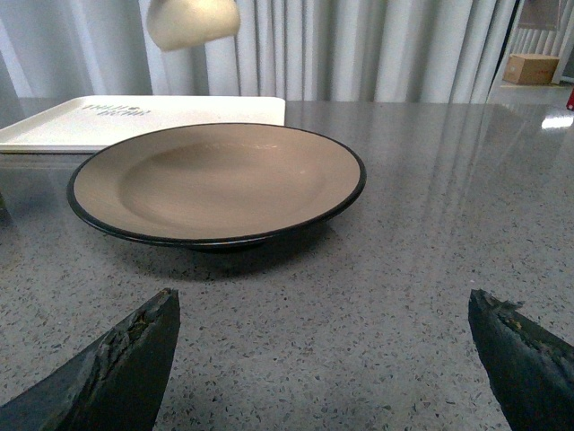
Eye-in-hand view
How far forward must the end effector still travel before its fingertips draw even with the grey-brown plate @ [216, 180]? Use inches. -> 8.8 inches
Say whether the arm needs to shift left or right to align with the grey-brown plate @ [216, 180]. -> Left
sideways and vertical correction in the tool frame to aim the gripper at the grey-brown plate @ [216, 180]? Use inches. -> 2.9 inches left, 2.4 inches down
